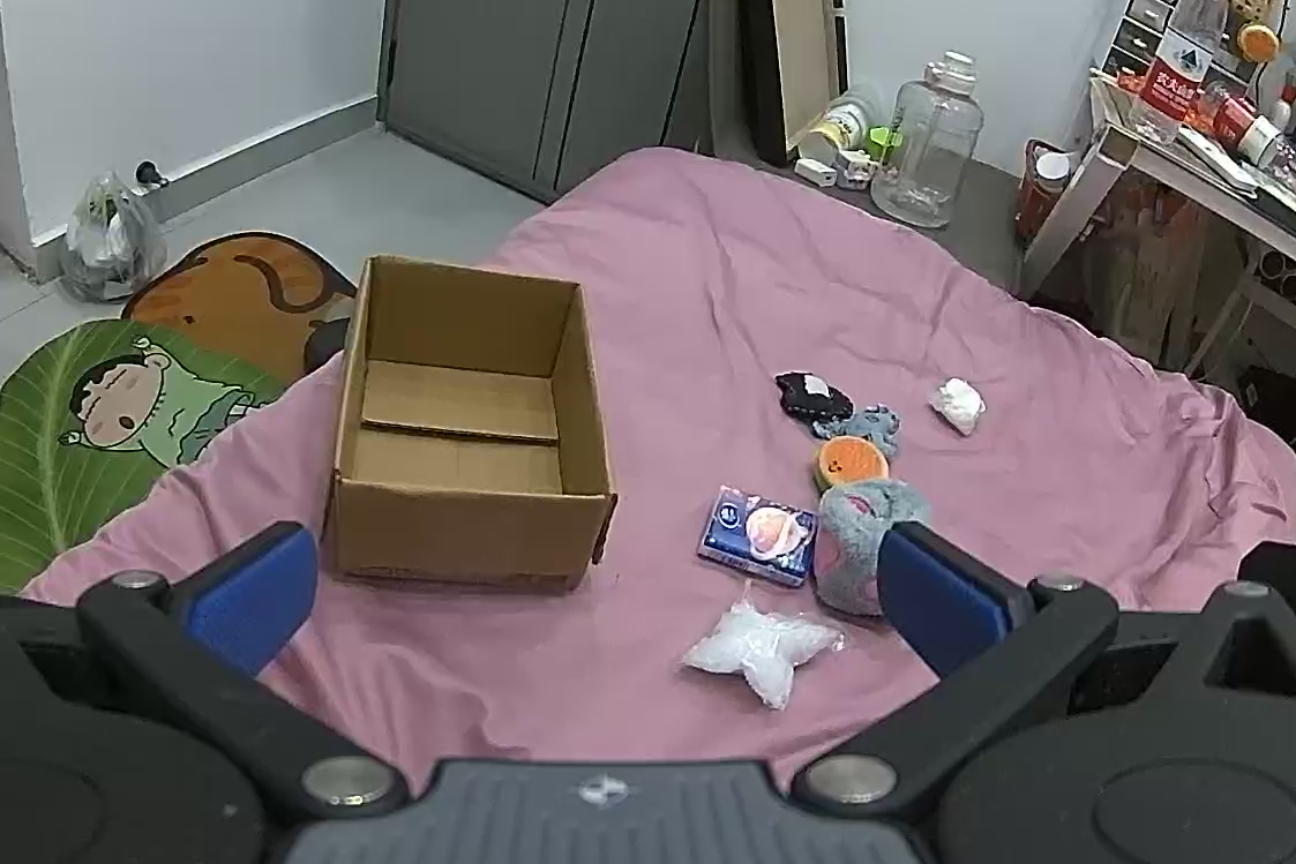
[request] For a 10 centimeters opening, is the blue carton at (759, 535) narrow enough? Yes or no?
[reply] yes
[request] From the camera, how far is the pink bedspread at (1106, 468), in cm? Roughly is fine.
[reply] ~67 centimeters
[request] From this vantage point, how far off is the cardboard box at (471, 458), in cm? Roughly is fine.
[reply] ~57 centimeters
